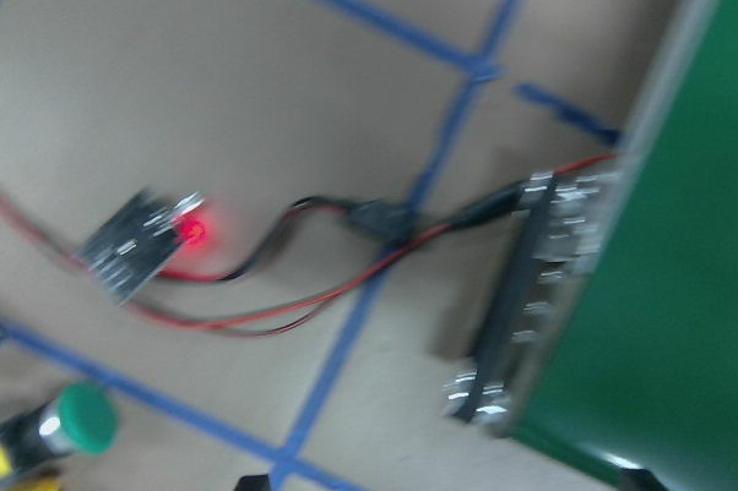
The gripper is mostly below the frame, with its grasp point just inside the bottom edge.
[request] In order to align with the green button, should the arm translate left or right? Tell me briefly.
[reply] left
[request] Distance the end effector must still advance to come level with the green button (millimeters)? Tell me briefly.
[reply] Looks like 123 mm.
